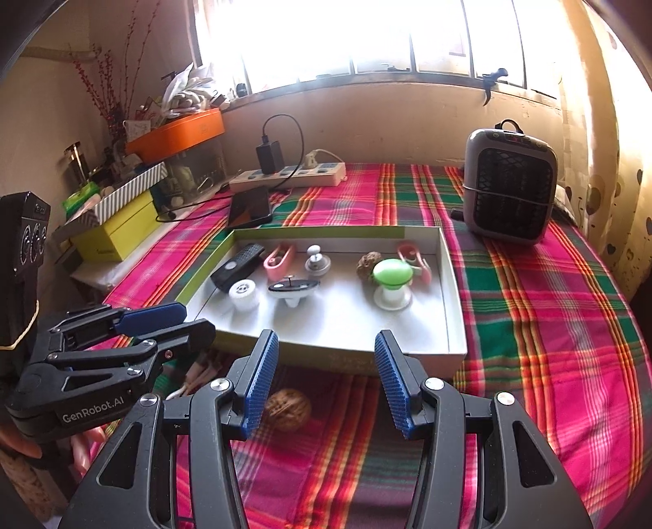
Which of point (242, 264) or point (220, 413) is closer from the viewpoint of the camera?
point (220, 413)

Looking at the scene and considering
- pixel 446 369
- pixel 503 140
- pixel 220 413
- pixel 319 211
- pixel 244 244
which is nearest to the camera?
pixel 220 413

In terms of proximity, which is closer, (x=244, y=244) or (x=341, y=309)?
(x=341, y=309)

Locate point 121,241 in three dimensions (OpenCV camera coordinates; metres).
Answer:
(-0.410, -0.063, 0.381)

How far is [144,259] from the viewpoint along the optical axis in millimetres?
367

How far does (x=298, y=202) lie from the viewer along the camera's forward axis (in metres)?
0.407

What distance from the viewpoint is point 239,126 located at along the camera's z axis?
576 mm

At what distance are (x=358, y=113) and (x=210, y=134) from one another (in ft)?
1.205

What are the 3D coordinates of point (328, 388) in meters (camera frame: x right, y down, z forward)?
(0.003, 0.082, 0.165)

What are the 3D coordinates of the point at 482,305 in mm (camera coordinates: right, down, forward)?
(144, 29, 194)

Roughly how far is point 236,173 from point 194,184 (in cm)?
15.4

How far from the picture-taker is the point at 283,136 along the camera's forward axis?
57.4 centimetres

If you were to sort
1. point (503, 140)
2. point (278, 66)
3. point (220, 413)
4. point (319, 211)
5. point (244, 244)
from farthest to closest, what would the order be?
1. point (278, 66)
2. point (319, 211)
3. point (244, 244)
4. point (503, 140)
5. point (220, 413)

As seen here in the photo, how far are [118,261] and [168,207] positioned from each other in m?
0.219

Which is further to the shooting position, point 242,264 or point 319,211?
point 319,211

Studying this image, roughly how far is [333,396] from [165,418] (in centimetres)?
12.2

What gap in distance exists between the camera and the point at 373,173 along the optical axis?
0.484 m

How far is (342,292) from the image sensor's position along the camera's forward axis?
234 mm

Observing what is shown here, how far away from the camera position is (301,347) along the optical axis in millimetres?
157

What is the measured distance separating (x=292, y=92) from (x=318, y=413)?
2.119 ft

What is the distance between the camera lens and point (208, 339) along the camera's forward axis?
0.144 meters

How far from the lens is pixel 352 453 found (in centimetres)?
12.6

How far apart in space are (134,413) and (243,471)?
0.110 metres
